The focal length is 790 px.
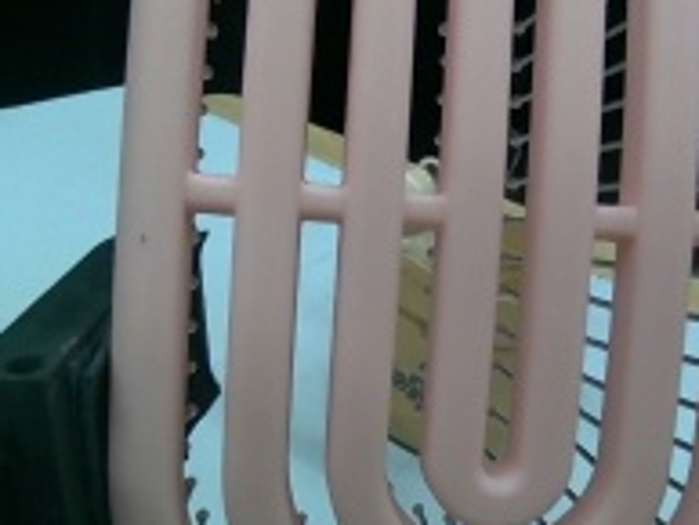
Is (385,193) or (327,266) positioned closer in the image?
(385,193)

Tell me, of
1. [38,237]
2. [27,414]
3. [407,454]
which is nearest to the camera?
[27,414]

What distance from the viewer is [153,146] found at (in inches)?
2.62

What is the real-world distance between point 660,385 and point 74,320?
5.2 centimetres

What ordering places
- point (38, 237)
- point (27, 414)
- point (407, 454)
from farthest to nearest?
point (38, 237)
point (407, 454)
point (27, 414)

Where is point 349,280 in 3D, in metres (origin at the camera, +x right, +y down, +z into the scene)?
(0.000, 0.002, 0.069)

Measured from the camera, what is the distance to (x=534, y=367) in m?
0.07

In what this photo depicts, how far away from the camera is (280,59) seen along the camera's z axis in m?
0.07

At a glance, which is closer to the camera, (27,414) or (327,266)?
(27,414)

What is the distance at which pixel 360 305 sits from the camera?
6.9cm

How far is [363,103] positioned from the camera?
0.07 meters

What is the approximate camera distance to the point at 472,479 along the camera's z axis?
6.7cm

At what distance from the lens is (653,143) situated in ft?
0.22

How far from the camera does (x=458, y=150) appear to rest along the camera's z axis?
7.1 centimetres

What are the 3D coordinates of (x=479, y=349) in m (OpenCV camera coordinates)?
(0.012, 0.008, 0.069)

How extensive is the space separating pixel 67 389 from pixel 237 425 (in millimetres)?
14

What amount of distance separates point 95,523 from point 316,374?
0.27 meters

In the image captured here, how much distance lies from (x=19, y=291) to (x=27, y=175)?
0.417 feet

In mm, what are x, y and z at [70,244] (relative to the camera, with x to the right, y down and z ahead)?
(-138, -9, 407)

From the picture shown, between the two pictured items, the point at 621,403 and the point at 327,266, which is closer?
the point at 621,403

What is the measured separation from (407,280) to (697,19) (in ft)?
0.67

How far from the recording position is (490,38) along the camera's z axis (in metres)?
0.07
